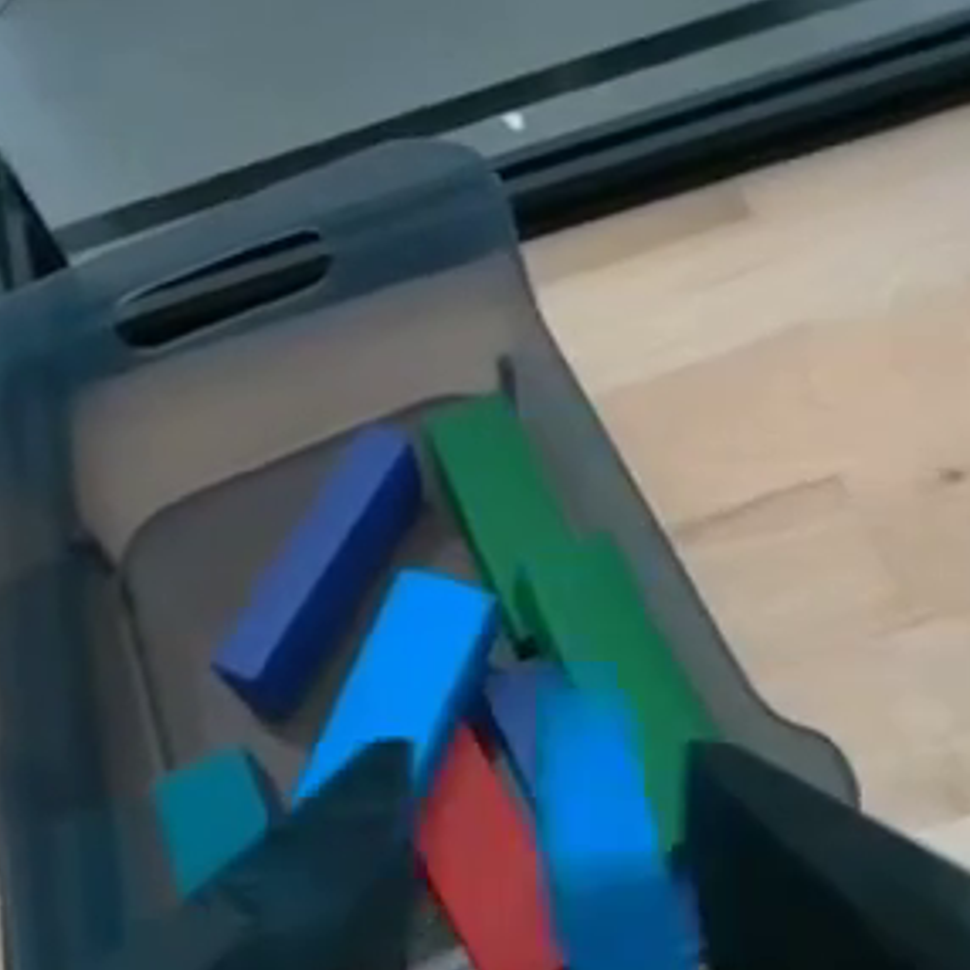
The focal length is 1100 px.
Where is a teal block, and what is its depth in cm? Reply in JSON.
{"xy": [205, 815], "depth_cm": 25.7}
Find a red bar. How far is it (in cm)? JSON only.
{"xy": [483, 873], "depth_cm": 22.9}
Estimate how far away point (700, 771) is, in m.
0.096
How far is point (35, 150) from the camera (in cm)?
181.9
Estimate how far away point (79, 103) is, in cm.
185.7
